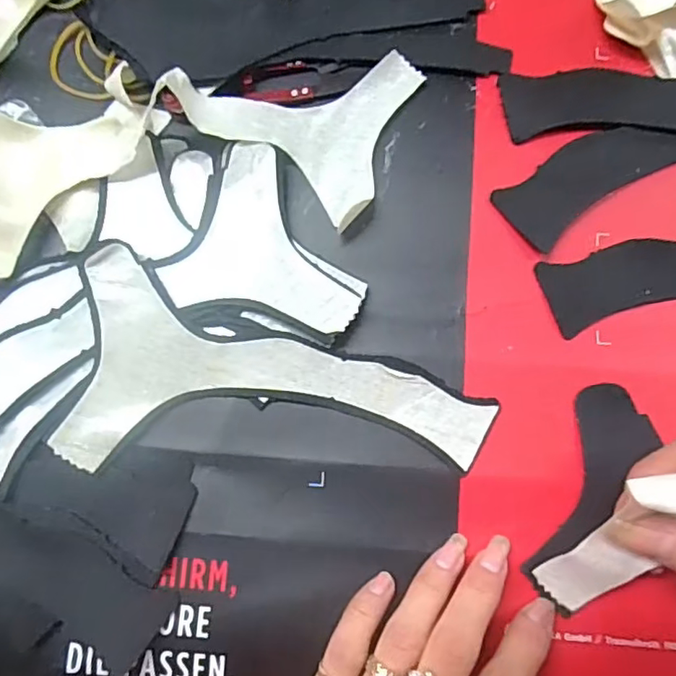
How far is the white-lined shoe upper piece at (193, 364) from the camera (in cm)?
24.6
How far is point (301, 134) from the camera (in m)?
0.242
